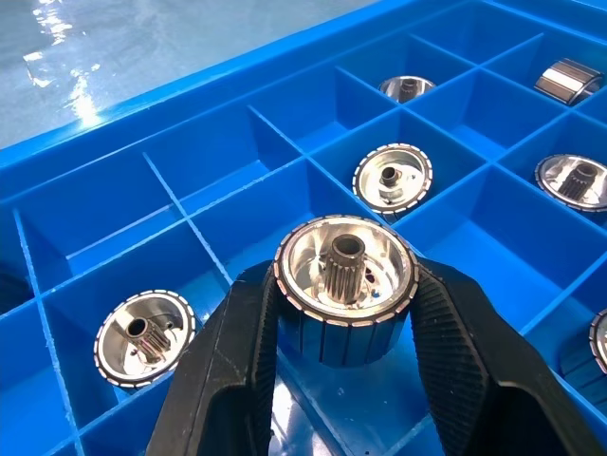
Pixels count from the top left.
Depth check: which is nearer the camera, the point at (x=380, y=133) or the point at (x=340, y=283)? The point at (x=340, y=283).
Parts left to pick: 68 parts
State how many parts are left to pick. There are 68 parts left to pick.
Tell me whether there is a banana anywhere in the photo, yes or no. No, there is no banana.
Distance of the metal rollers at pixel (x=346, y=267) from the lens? Approximately 8.4 cm.
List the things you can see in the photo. A blue divided tray, several shiny round metal parts, a pair of dark gripper fingers and a glossy floor are in view.
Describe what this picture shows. Two dark gripper fingers hold a shiny cylindrical metal part with a ridged central shaft above a blue compartmented tray that holds more parts like it.
